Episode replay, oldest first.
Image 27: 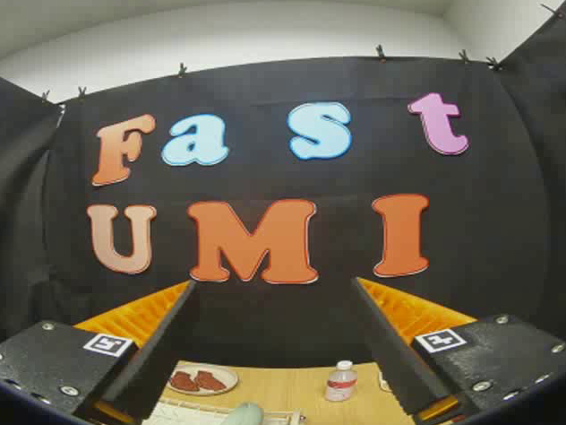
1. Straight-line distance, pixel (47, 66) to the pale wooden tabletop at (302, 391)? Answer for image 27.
246.5 centimeters
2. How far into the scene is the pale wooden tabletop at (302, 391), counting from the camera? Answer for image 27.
60.8 centimeters
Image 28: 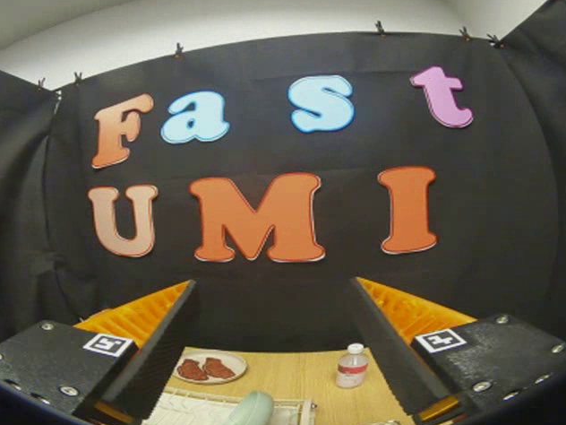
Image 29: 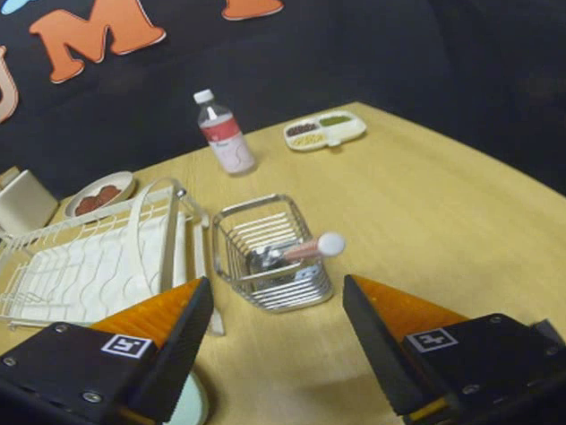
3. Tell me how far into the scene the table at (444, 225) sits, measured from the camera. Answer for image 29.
28.5 centimeters
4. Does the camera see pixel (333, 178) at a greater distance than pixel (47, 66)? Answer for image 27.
no
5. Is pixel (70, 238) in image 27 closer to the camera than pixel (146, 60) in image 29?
no
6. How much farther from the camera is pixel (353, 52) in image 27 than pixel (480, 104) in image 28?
66.5 centimeters
